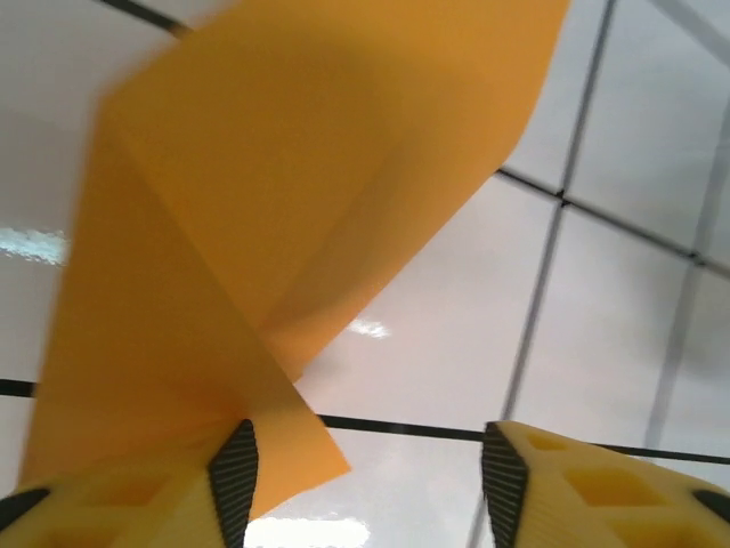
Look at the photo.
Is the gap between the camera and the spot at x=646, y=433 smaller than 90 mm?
No
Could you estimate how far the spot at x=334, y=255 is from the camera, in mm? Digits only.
142
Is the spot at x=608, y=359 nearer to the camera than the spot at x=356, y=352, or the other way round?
spot at x=356, y=352
